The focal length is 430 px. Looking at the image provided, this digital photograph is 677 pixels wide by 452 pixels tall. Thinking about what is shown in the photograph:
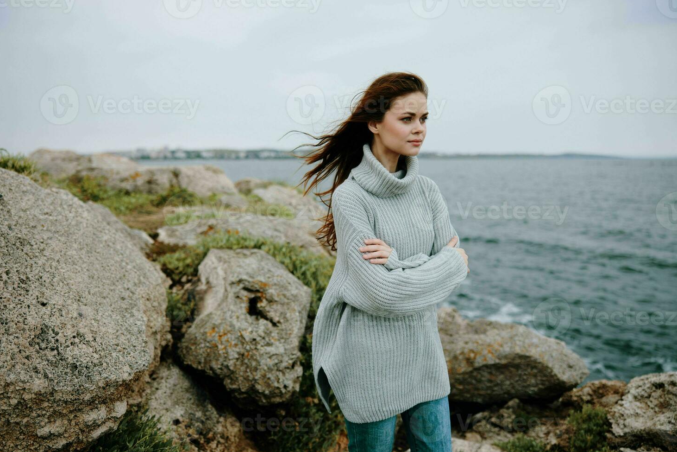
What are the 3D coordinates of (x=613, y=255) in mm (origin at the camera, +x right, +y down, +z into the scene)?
(14635, 1548, 22985)

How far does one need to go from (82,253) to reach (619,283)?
66.0 feet

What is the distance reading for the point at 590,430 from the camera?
4.72 metres

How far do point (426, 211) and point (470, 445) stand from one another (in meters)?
3.10

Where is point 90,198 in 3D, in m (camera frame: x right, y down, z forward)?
(-6.32, -0.71, 10.97)

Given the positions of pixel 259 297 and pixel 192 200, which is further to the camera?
pixel 192 200

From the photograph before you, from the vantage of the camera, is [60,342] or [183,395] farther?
[183,395]

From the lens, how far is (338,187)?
322 centimetres

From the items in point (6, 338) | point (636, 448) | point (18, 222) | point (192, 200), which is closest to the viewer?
point (6, 338)

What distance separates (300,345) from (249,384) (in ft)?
3.10

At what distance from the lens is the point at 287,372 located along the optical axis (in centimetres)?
445

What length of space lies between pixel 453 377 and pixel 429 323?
138 inches

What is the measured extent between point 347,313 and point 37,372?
81.2 inches

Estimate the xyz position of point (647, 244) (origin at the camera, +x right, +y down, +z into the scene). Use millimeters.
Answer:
(18415, 1072, 25759)

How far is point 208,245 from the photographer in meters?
6.18

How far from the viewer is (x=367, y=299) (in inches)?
112

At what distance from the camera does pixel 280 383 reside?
4359mm

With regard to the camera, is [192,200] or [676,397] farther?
[192,200]

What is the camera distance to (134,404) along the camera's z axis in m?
3.85

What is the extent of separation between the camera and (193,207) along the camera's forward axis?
392 inches

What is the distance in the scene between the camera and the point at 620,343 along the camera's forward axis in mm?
12011

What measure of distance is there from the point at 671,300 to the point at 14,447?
1941cm

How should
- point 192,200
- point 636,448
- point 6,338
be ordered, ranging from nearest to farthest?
point 6,338, point 636,448, point 192,200
